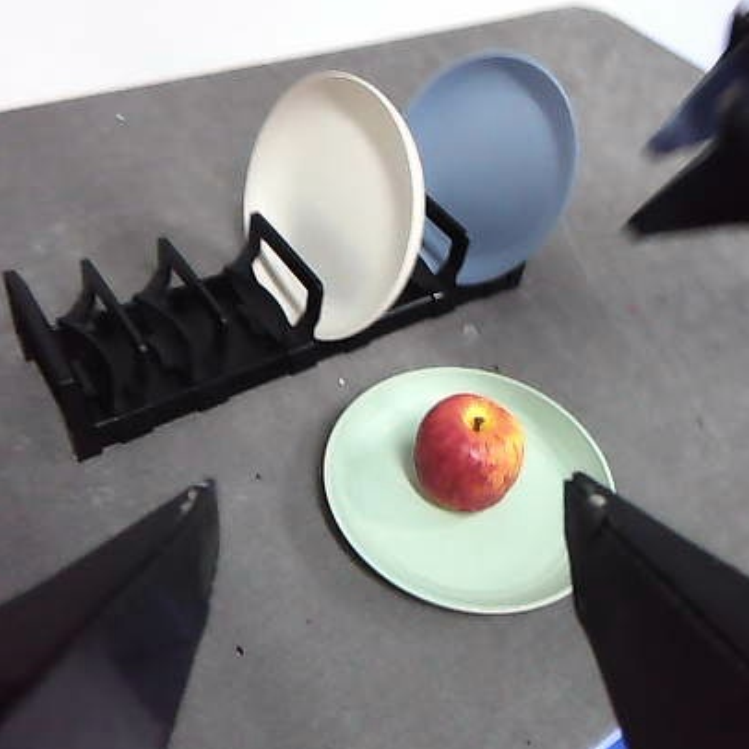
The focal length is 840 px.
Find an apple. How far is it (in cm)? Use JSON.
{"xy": [467, 449], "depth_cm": 54.0}
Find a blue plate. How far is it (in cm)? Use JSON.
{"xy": [493, 126], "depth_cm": 71.7}
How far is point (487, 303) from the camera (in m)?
0.735
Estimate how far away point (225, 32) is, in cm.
94.5
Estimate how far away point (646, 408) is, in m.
0.670
